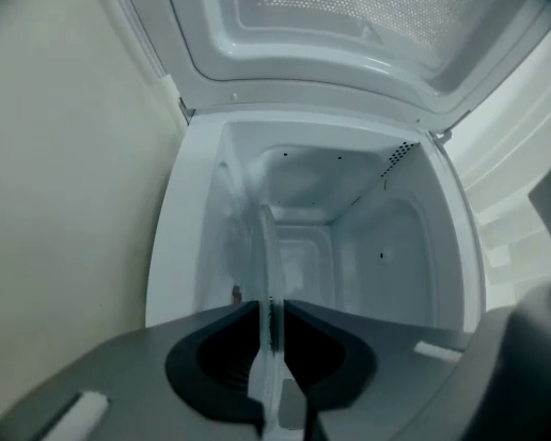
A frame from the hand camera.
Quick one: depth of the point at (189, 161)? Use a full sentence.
In this image, the depth of the point at (189, 161) is roughly 93 mm.

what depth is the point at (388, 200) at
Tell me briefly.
The point at (388, 200) sits 160 mm from the camera.

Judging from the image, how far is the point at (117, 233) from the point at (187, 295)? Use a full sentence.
The straight-line distance between the point at (117, 233) and the point at (187, 295) is 59 mm.

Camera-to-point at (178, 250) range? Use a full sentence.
In this image, the depth of the point at (178, 250) is roughly 75 mm.

